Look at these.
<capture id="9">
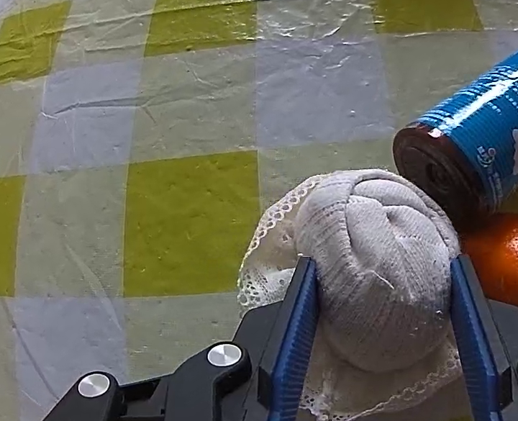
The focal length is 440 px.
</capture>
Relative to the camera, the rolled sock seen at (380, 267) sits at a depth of 10 cm.
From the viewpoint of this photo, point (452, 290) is 10 cm away.
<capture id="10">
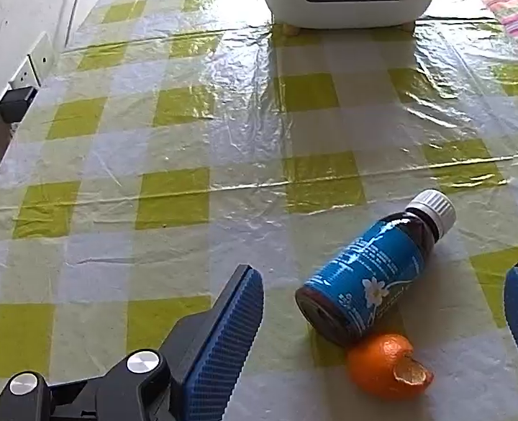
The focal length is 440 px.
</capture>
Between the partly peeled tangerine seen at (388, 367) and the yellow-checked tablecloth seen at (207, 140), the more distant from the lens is the yellow-checked tablecloth.
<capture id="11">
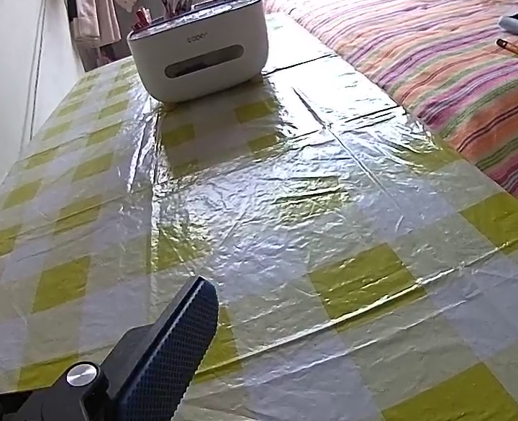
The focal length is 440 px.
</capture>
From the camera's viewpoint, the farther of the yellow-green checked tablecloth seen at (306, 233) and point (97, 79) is point (97, 79).
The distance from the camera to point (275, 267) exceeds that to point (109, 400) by 22 cm.
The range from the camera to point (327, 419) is 20 cm.
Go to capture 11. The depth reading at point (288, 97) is 55 cm.
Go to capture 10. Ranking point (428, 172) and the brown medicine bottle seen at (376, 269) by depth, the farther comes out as point (428, 172).
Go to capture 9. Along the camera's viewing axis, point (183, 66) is 20 cm out.
